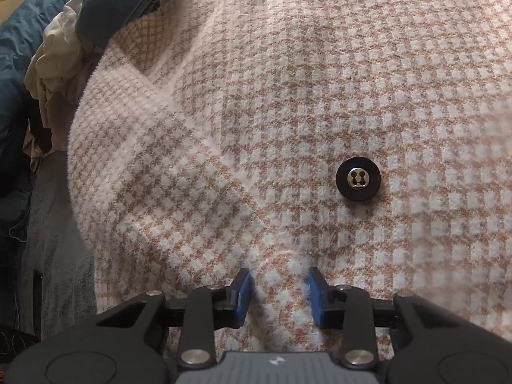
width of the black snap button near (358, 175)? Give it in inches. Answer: 1.1
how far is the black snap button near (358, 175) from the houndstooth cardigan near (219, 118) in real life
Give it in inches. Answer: 4.5
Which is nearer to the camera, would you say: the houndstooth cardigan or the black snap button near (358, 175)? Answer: black snap button
